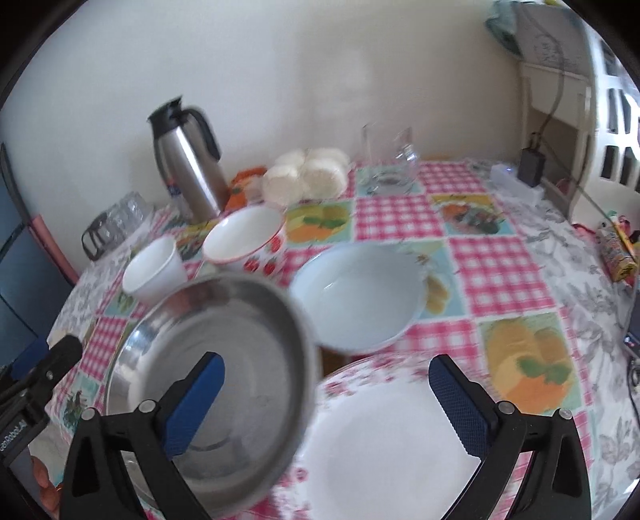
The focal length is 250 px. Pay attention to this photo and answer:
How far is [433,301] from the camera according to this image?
0.781ft

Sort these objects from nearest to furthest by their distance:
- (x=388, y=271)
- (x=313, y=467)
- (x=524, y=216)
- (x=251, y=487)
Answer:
(x=251, y=487)
(x=313, y=467)
(x=388, y=271)
(x=524, y=216)

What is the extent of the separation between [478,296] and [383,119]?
0.46 meters

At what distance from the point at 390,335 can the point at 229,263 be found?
180mm

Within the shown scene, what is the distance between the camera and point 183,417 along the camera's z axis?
6.6 centimetres

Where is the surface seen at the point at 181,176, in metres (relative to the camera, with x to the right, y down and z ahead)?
(-0.280, -0.208, 0.393)

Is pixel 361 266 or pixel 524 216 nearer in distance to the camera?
pixel 361 266

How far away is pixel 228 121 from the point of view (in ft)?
1.59

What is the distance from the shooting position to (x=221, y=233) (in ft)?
1.04

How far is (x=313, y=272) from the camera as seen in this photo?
0.23m

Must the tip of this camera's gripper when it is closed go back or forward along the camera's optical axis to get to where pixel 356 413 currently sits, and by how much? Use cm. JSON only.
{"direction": "forward", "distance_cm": 4.7}

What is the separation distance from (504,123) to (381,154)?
41.1cm

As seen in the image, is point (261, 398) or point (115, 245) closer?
point (261, 398)

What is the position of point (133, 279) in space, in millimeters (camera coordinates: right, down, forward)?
(-309, -4, 310)

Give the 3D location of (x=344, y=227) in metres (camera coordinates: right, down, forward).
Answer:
(0.029, -0.078, 0.346)

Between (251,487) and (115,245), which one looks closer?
(251,487)

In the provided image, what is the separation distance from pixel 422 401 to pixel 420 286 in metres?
0.10

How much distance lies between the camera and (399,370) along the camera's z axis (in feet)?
0.60

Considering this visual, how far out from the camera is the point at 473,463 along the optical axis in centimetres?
12.4

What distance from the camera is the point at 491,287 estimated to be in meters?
0.23

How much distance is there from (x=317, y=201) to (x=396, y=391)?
0.33 meters

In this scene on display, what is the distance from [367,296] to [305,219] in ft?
0.67

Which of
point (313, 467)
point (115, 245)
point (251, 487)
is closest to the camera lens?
point (251, 487)

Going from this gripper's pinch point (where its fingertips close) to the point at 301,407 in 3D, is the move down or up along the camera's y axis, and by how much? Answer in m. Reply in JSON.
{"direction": "down", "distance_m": 0.044}

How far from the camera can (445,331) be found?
21.4 cm

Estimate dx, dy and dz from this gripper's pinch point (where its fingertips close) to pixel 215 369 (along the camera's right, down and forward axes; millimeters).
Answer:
(-49, 2, -33)

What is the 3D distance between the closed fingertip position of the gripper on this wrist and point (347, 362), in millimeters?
97
